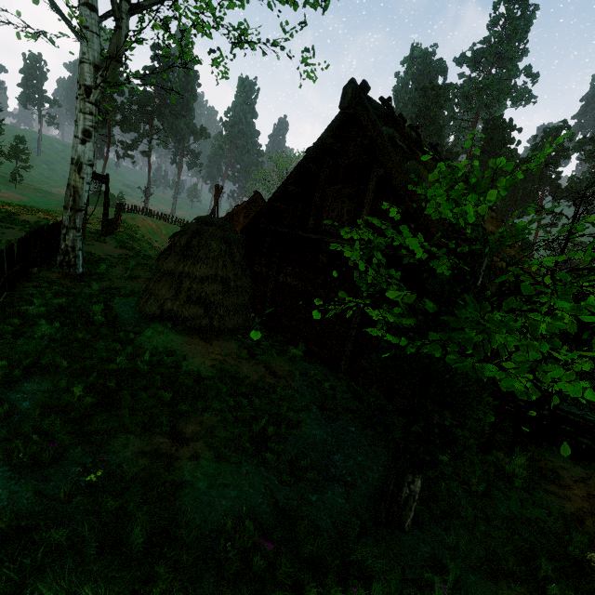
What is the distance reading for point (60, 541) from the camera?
3014mm

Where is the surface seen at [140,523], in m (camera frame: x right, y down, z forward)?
(-1.73, 2.50, 3.29)

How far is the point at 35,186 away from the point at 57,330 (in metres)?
76.1

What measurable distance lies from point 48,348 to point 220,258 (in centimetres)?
429

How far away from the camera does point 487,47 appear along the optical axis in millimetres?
65125

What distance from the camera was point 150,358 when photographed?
22.1ft

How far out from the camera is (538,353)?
210cm

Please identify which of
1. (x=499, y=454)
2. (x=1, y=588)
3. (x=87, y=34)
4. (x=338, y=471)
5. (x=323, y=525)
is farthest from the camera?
(x=87, y=34)

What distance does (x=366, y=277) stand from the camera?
568cm

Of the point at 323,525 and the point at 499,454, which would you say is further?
the point at 499,454

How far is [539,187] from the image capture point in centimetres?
5666

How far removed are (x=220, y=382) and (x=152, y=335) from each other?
2271 millimetres

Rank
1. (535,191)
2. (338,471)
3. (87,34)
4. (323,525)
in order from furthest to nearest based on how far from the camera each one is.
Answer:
(535,191)
(87,34)
(338,471)
(323,525)

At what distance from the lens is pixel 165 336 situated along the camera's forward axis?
743cm

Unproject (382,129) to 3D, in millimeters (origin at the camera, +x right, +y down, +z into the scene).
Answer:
(2226, -4391, 7785)

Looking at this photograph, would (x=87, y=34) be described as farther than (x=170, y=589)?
Yes

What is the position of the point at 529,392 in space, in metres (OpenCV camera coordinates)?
(1.43, 0.59, 1.84)

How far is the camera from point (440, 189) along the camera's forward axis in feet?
8.48

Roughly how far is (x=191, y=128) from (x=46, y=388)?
283ft

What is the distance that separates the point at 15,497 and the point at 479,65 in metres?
100.0

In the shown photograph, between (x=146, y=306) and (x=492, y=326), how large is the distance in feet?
26.3

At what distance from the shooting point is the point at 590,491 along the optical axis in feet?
19.1
